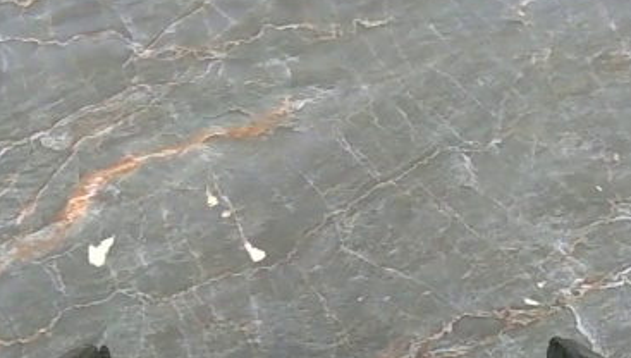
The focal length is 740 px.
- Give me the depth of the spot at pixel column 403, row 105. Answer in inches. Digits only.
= 10.4
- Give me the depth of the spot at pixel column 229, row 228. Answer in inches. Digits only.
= 9.3
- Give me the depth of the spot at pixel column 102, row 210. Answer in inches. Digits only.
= 9.4
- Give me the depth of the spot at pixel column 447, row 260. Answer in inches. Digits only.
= 9.0
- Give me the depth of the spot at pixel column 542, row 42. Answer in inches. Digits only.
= 11.2
